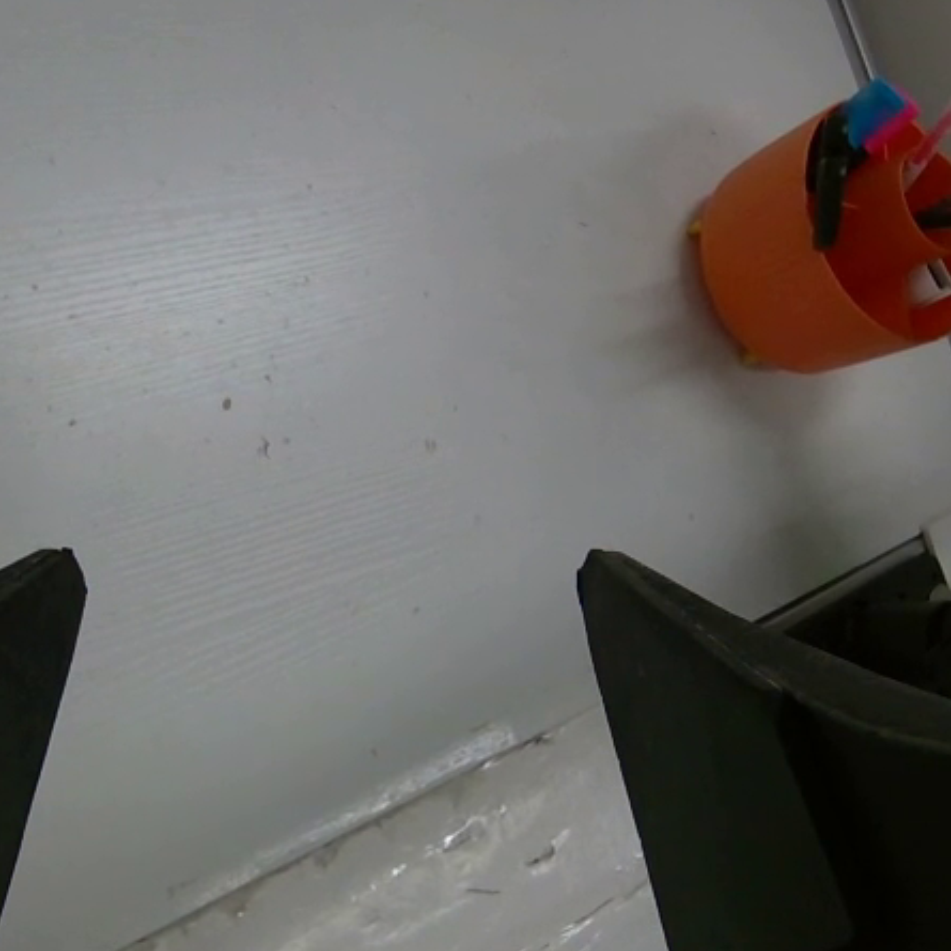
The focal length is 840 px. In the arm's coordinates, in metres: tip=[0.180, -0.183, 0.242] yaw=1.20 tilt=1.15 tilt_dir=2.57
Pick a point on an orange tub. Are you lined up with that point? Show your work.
Orange tub: at (806, 308)
Where the gripper would land if it went straight down: (135, 623)
Gap right in the picture ~ 0.346 m
Gap up in the picture ~ 0.172 m
Picture right, in the arm's axes = (cos(yaw), sin(yaw)) = (cos(1.20), sin(1.20)) = (0.362, 0.932)
Picture up, in the arm's axes = (-sin(yaw), cos(yaw)) = (-0.932, 0.362)
Move = gap right * picture right + gap up * picture up = 0.346 * (0.362, 0.932) + 0.172 * (-0.932, 0.362) = (-0.035, 0.385) m
New position = tip + move = (0.180, -0.183) + (-0.035, 0.385) = (0.145, 0.202) m
Distance to move = sqrt((-0.035)**2 + 0.385**2) = 0.387 m
Lined up (within 0.02 m)? 0.387 >= 0.02, so no
